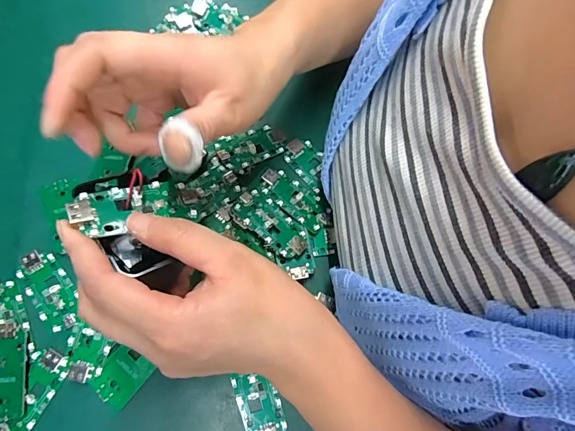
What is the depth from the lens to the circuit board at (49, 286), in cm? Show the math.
Edges: (29, 252), (73, 331)
Real size across the view ≈ 6.7 cm
Size in the image = √((73 - 29)² + (331 - 252)²) = 90 px
Focal length ≈ 390 px
Depth = focal length × real size / size in the image = 390 × 6.7 / 90 = 29.0 cm
